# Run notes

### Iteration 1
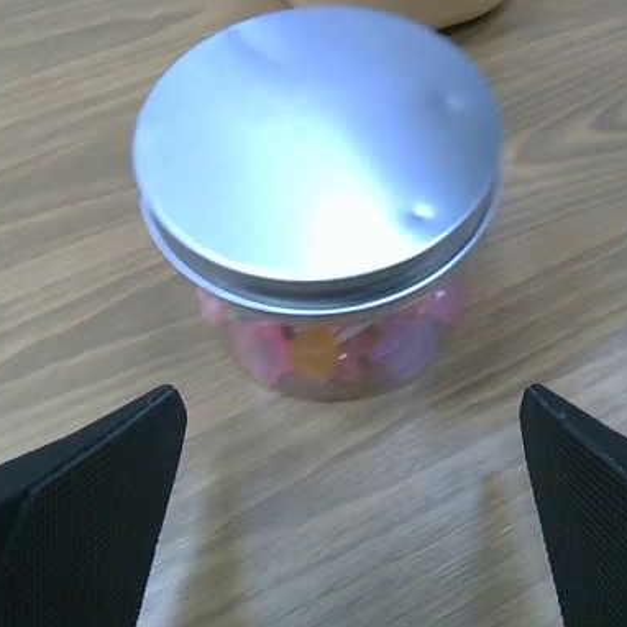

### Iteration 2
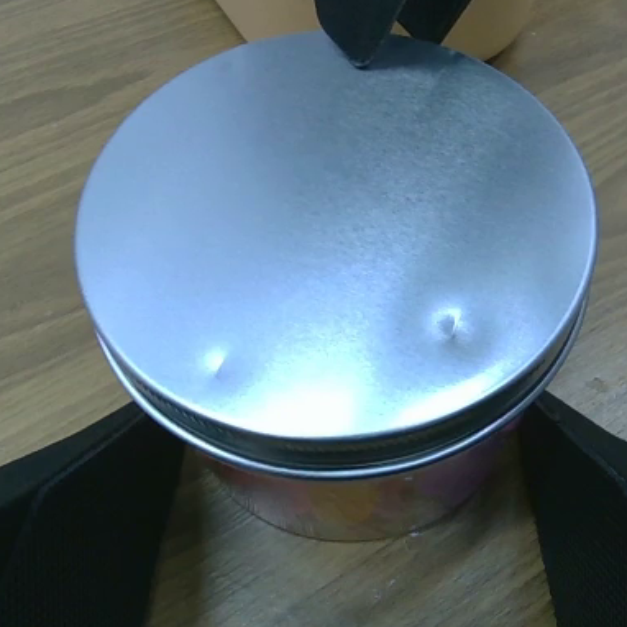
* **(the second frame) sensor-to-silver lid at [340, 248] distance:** 0.09 m
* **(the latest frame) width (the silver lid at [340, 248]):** 0.08 m
